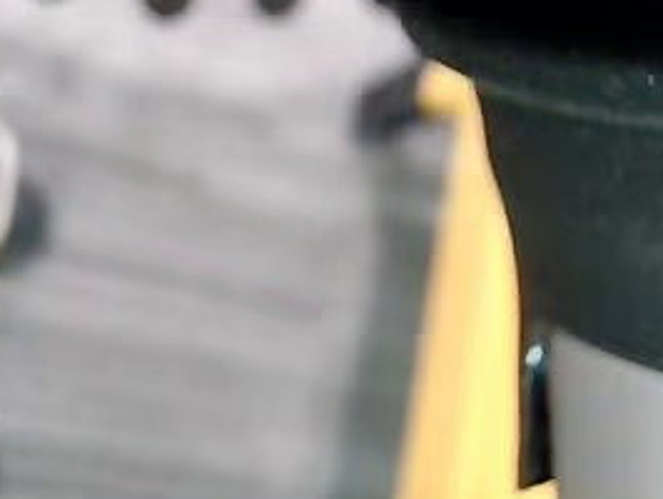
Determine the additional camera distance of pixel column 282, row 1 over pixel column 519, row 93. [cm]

11.0 cm.

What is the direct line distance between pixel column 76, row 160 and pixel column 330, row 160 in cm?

19.7 cm.

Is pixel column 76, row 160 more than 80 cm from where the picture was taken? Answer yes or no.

No.

